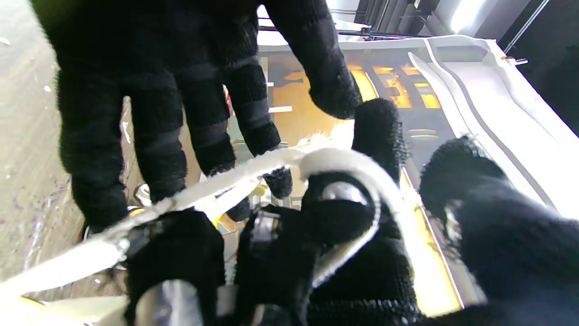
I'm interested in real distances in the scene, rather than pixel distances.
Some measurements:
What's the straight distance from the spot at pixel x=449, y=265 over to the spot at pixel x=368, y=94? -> 505 millimetres or so.
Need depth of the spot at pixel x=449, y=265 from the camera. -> 496 millimetres or so.
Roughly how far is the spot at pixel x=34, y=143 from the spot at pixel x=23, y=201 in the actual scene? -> 46 millimetres or so.
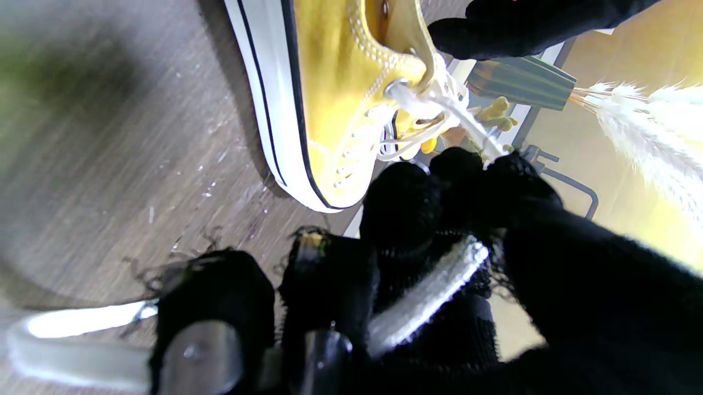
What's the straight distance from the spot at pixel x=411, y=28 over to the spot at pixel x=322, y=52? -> 39 millimetres or so.
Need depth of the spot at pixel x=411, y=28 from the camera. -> 123 millimetres or so.
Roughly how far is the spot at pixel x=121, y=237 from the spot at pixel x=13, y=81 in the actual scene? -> 72 millimetres or so.
